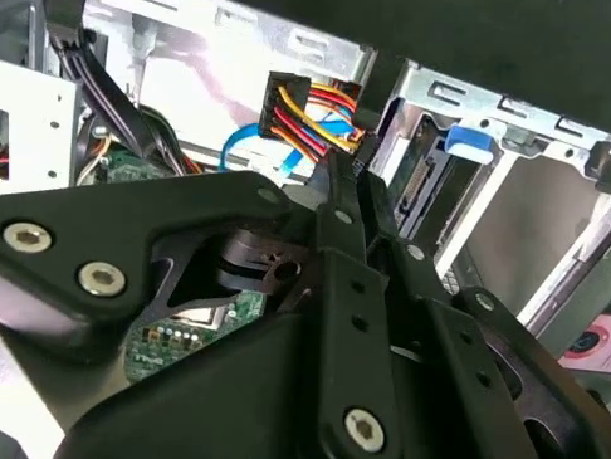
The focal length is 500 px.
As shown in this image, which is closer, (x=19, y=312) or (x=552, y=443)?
(x=19, y=312)

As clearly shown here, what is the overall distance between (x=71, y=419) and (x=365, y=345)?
0.044 meters

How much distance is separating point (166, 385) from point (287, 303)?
0.046m

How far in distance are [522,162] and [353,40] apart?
0.175 metres

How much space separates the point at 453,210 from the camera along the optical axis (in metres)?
0.201

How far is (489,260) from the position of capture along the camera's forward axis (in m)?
0.293

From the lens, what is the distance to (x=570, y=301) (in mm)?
201

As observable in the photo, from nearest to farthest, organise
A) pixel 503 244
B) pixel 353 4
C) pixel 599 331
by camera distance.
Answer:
pixel 353 4
pixel 503 244
pixel 599 331

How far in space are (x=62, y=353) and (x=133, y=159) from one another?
0.948ft

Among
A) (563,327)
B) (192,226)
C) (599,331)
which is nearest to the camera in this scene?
(192,226)

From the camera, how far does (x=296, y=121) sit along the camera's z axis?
0.619ft

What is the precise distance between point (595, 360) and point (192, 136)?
41.9 centimetres

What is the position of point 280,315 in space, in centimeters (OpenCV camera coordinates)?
(-0.4, 1.6, 9.3)

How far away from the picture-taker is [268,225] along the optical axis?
111 millimetres

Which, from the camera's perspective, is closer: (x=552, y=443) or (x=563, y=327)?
(x=552, y=443)

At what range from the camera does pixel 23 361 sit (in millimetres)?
70

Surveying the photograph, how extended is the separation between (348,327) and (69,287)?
0.044 meters

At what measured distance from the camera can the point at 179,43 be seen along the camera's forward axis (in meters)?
0.312

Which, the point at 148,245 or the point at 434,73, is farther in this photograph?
the point at 434,73

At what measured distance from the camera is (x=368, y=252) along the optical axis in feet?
0.455

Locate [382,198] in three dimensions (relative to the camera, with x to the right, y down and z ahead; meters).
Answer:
(0.024, -0.010, 0.156)

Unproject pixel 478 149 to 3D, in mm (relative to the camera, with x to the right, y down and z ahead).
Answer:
(61, -28, 174)

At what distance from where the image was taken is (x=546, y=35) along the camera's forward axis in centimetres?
14.1
